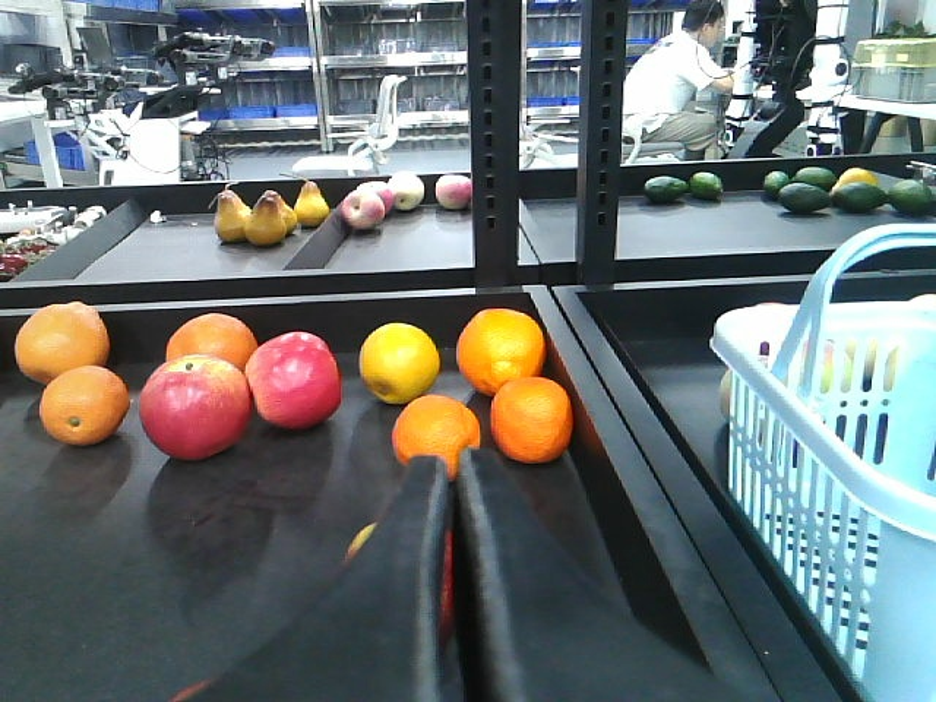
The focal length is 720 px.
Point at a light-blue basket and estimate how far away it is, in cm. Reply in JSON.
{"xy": [819, 440], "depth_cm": 38.2}
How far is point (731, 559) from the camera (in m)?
0.42
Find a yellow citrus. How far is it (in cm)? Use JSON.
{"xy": [398, 361], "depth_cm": 71.6}
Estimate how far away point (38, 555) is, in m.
0.55
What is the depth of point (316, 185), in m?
1.60
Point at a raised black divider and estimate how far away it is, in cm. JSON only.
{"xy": [614, 440], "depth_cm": 54.5}
